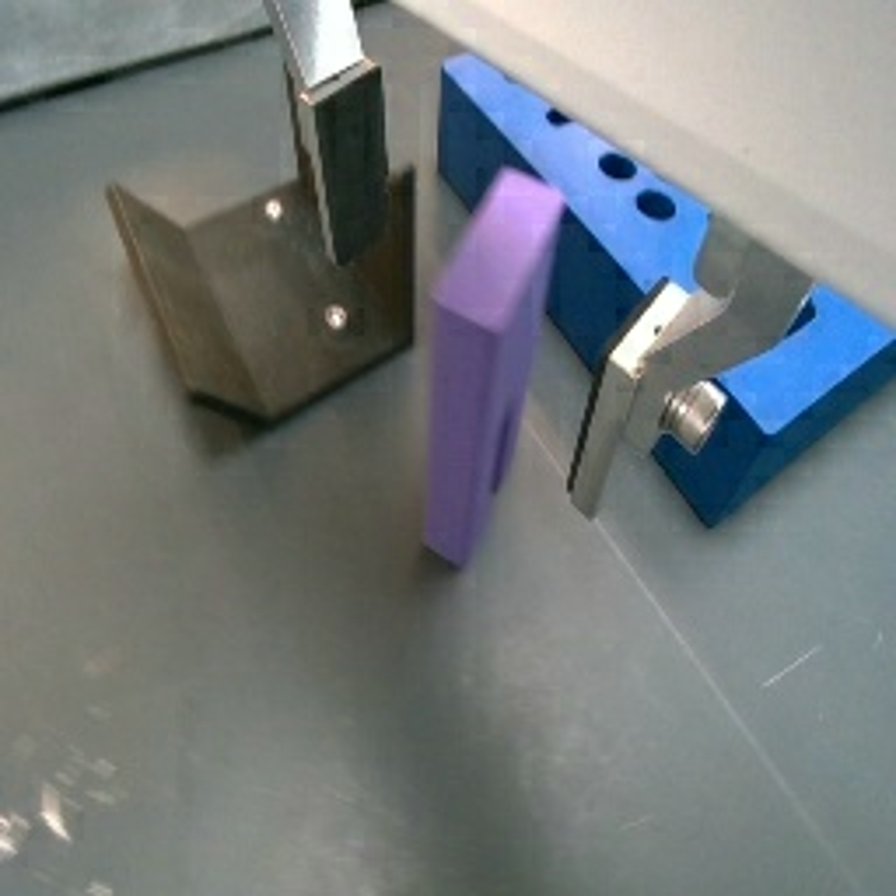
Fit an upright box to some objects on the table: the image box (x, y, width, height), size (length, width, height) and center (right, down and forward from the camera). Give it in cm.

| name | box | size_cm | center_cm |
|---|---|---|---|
| purple rectangular block | [424, 168, 140, 399] | [5.3, 2.4, 10.0] | [1.3, -1.2, 19.4] |

